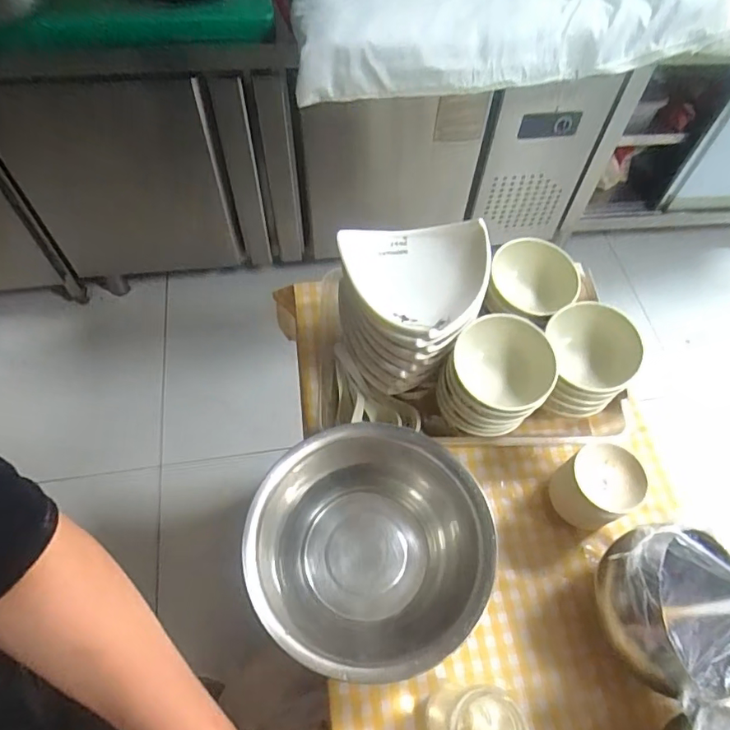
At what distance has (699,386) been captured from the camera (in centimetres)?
164.1

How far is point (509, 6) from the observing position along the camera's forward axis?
107.2 cm

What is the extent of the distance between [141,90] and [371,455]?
972 millimetres

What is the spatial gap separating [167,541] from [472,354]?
1005 mm

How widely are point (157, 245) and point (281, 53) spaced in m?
0.623

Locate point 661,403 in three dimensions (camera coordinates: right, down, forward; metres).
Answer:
(0.936, 0.124, 1.596)

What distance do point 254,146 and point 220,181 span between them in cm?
14.0

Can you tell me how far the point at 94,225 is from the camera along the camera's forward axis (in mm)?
1447

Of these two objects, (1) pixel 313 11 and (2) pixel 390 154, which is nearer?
(1) pixel 313 11

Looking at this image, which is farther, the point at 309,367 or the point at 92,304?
the point at 92,304

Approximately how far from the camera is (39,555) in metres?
0.353

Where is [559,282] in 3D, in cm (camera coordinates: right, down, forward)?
(28.6, -12.0, 75.6)

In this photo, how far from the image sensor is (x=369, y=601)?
595mm

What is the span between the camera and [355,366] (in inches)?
29.43

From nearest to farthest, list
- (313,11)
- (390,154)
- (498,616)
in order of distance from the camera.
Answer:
1. (498,616)
2. (313,11)
3. (390,154)

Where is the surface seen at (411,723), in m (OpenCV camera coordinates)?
(0.051, 0.389, 0.541)

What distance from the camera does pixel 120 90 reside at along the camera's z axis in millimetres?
1126

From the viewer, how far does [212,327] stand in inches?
69.25

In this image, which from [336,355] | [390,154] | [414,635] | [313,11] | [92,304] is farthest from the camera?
[92,304]

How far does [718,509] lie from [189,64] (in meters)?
1.771

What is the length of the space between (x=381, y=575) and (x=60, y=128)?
1179mm

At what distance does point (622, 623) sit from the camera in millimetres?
533

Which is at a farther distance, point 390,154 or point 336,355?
point 390,154
